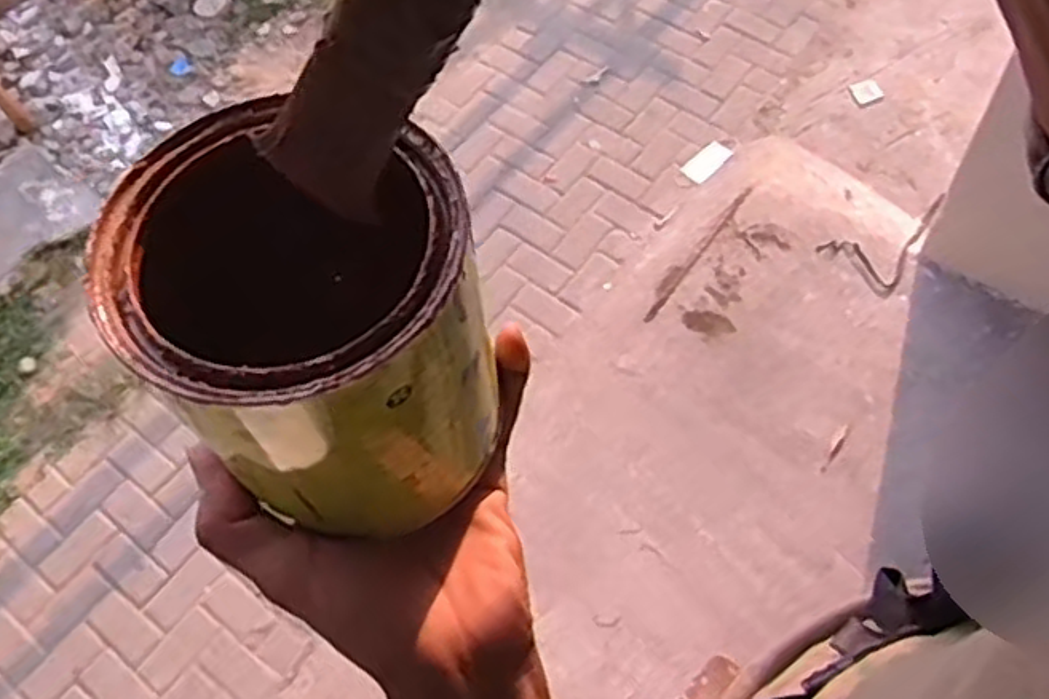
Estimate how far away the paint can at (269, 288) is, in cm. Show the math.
Opposite edges: (286, 95), (288, 523)
Actual size: about 14.2 cm
Apparent size = sqrt((288 - 286)^2 + (523 - 95)^2) = 428 px
Focal length: about 920 px
Distance from the camera = focal length * actual size / apparent size = 920 * 14.2 / 428 = 30.5 cm
